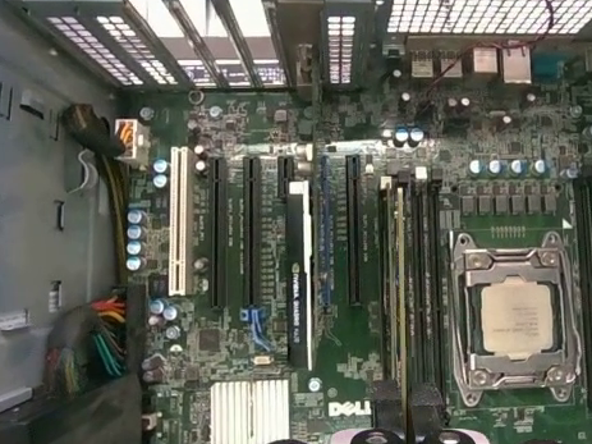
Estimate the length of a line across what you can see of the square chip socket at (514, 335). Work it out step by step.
True span: about 8.3 cm
Edges: (510, 248), (518, 388)
Apparent span = sqrt((518 - 510)^2 + (388 - 248)^2) = 140 px
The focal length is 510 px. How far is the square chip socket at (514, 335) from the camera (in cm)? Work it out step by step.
Distance = focal length * true span / apparent span = 510 * 8.3 / 140 = 30.2 cm
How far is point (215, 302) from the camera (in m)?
0.292
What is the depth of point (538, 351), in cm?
30.4
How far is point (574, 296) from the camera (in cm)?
31.4
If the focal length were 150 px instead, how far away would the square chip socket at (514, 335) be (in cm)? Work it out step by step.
Distance = focal length * true span / apparent span = 150 * 8.3 / 140 = 8.9 cm
